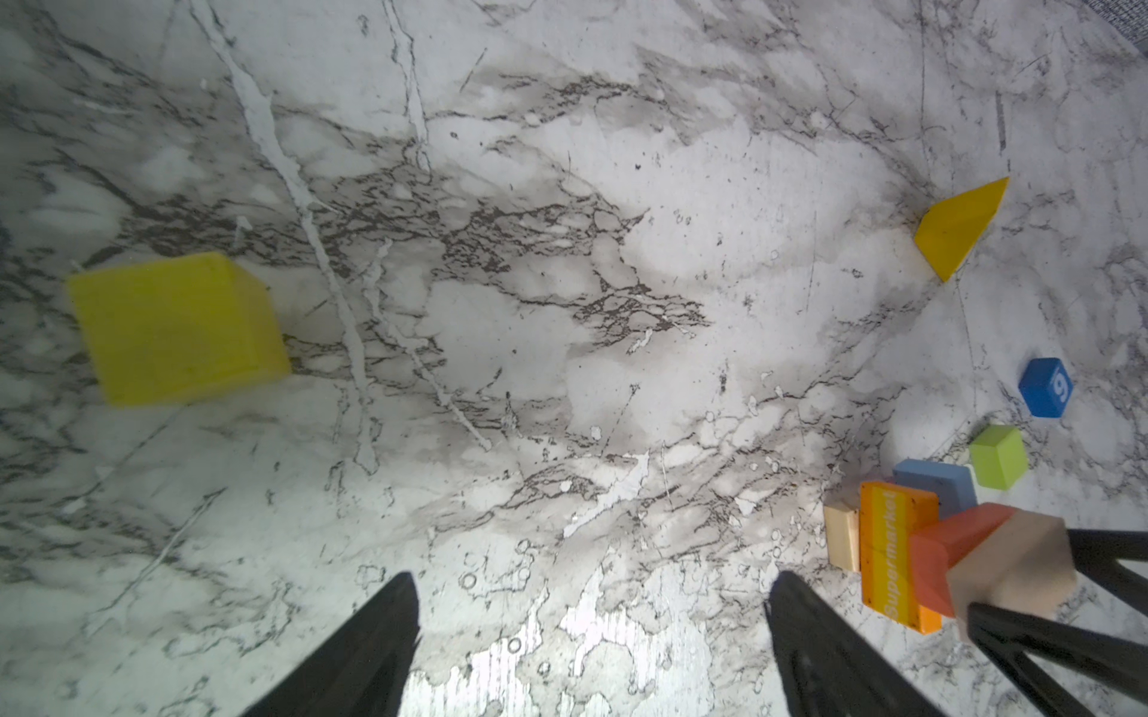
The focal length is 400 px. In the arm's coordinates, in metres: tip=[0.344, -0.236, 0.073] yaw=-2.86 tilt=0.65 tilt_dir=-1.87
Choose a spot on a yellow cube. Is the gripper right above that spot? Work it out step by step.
Yellow cube: at (177, 329)
Going straight down, the gripper lands at: (519, 517)
Error right in the image ≈ -0.092 m
Error up in the image ≈ 0.060 m
Image right, in the arm's axes = (cos(yaw), sin(yaw)) = (cos(-2.86), sin(-2.86)) = (-0.961, -0.278)
Image up, in the arm's axes = (-sin(yaw), cos(yaw)) = (0.278, -0.961)
Move = error right × image right + error up × image up = -0.092 × (-0.961, -0.278) + 0.060 × (0.278, -0.961) = (0.105, -0.032) m
New position = tip + move = (0.344, -0.236) + (0.105, -0.032) = (0.449, -0.268) m
Length of the move = √(0.105² + (-0.032)²) = 0.110 m
Lined up (within 0.02 m)? 0.110 ≥ 0.02, so no
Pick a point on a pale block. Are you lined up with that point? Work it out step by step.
Pale block: at (842, 536)
Going straight down, the gripper lands at: (519, 517)
Error right in the image ≈ 0.168 m
Error up in the image ≈ -0.025 m
Image right, in the arm's axes = (cos(yaw), sin(yaw)) = (cos(-2.86), sin(-2.86)) = (-0.961, -0.278)
Image up, in the arm's axes = (-sin(yaw), cos(yaw)) = (0.278, -0.961)
Move = error right × image right + error up × image up = 0.168 × (-0.961, -0.278) + (-0.025) × (0.278, -0.961) = (-0.168, -0.023) m
New position = tip + move = (0.344, -0.236) + (-0.168, -0.023) = (0.176, -0.259) m
Length of the move = √((-0.168)² + (-0.023)²) = 0.170 m
Lined up (within 0.02 m)? 0.170 ≥ 0.02, so no
